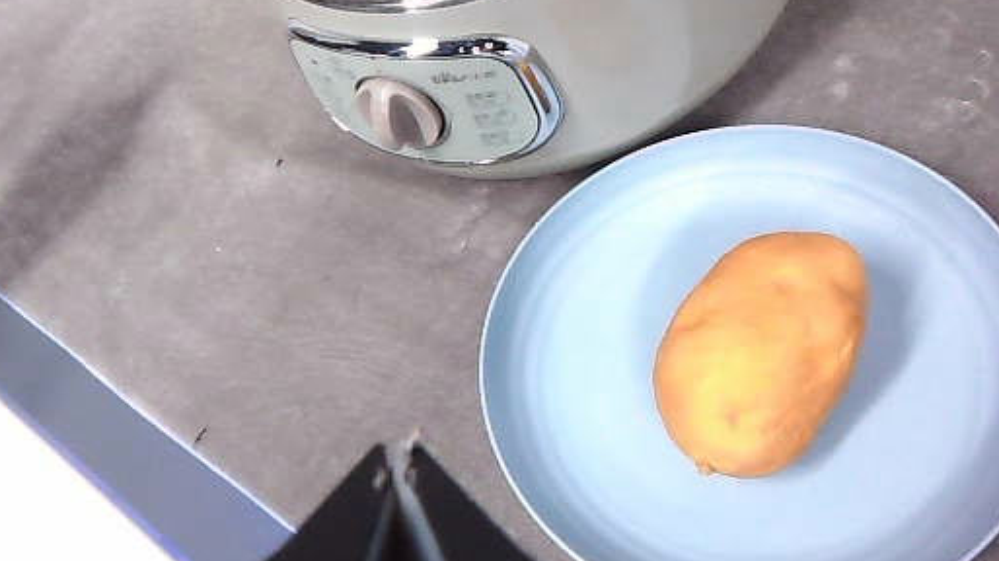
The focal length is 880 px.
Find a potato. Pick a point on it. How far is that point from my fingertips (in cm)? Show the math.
Where the fingertips would meet: pixel (396, 466), depth ~ 13.4 cm
Potato: pixel (760, 347), depth ~ 29.3 cm
Forward = object depth - fingertip depth = 29.3 - 13.4 = 15.9 cm
Right of the fingertips ~ 12.1 cm
Down from the fingertips ~ -0.9 cm
Distance = sqrt(forward**2 + right**2 + down**2) = sqrt(15.9**2 + 12.1**2 + (-0.9)**2) = 20.0 cm
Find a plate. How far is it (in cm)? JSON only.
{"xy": [824, 542], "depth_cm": 31.1}
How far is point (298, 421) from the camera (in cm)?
41.9
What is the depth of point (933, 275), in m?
0.34
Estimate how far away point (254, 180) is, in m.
0.50
